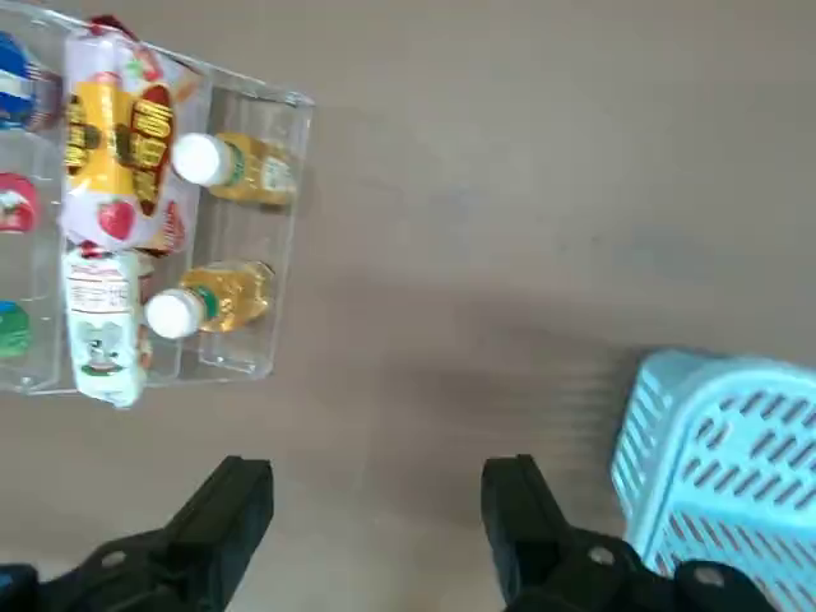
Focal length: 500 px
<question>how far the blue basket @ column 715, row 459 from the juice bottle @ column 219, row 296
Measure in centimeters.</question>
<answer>55.5cm.</answer>
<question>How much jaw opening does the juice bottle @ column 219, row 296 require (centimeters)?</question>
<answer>6.4cm.</answer>
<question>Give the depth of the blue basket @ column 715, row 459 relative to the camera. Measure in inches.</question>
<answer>21.4in.</answer>
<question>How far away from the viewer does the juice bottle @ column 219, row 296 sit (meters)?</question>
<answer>0.461m.</answer>
